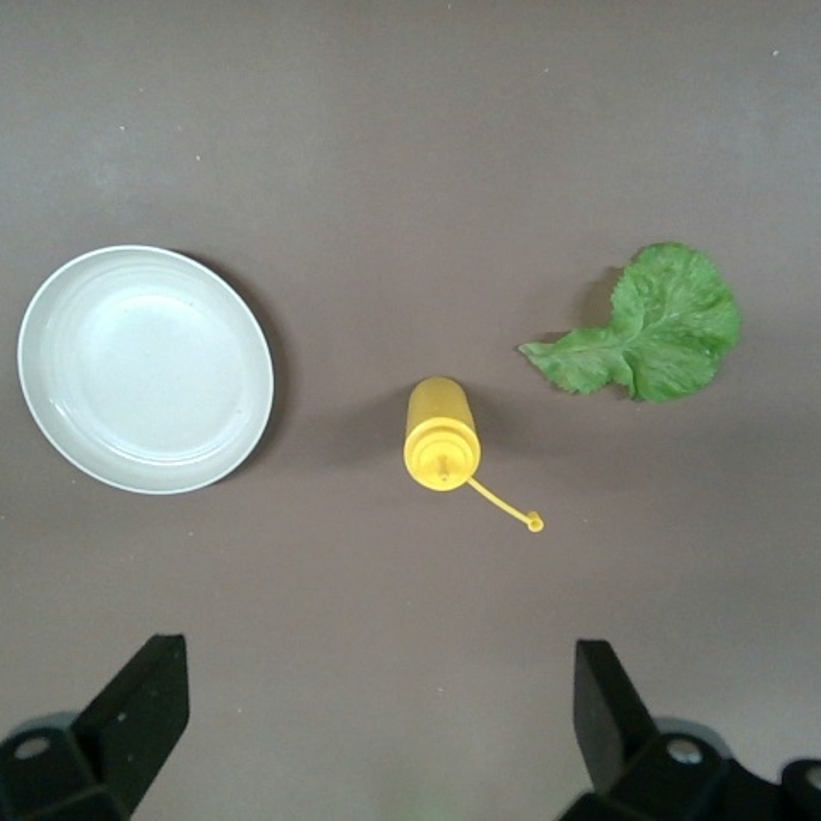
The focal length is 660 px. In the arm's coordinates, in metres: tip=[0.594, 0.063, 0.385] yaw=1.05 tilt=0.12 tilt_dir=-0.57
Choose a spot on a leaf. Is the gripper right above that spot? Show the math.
Leaf: at (674, 325)
Going straight down, the gripper lands at: (414, 376)
Offset right in the image ≈ 0.205 m
Offset up in the image ≈ 0.040 m
Image right, in the arm's axes = (cos(yaw), sin(yaw)) = (cos(1.05), sin(1.05)) = (0.498, 0.867)
Image up, in the arm's axes = (-sin(yaw), cos(yaw)) = (-0.867, 0.498)
Move = offset right · image right + offset up · image up = 0.205 · (0.498, 0.867) + 0.040 · (-0.867, 0.498) = (0.067, 0.198) m
New position = tip + move = (0.594, 0.063) + (0.067, 0.198) = (0.661, 0.261) m
Distance to move = √(0.067² + 0.198²) = 0.209 m
Lined up (within 0.02 m)? 0.209 ≥ 0.02, so no
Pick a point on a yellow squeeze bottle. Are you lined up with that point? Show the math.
Yellow squeeze bottle: at (443, 452)
Going straight down, the gripper lands at: (414, 376)
Offset right in the image ≈ 0.020 m
Offset up in the image ≈ -0.019 m
Image right, in the arm's axes = (cos(yaw), sin(yaw)) = (cos(1.05), sin(1.05)) = (0.498, 0.867)
Image up, in the arm's axes = (-sin(yaw), cos(yaw)) = (-0.867, 0.498)
Move = offset right · image right + offset up · image up = 0.020 · (0.498, 0.867) + (-0.019) · (-0.867, 0.498) = (0.026, 0.008) m
New position = tip + move = (0.594, 0.063) + (0.026, 0.008) = (0.620, 0.071) m
Distance to move = √(0.026² + 0.008²) = 0.027 m
Lined up (within 0.02 m)? 0.027 ≥ 0.02, so no
